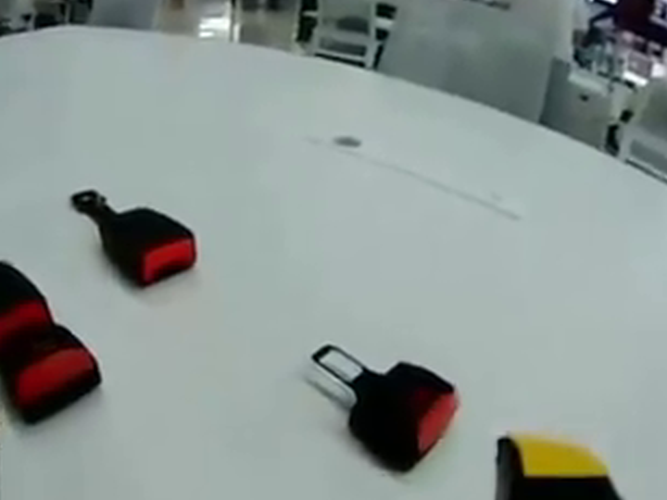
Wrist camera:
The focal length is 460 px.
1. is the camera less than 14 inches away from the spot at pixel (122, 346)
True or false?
True.
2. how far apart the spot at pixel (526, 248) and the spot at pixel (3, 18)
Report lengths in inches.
229.5 inches.
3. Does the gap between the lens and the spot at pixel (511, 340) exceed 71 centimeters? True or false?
False.
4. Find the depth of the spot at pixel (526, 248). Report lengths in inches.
17.8 inches.
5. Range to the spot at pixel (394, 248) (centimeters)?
40.2 centimeters.
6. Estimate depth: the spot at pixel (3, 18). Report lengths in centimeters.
379.5 centimeters.
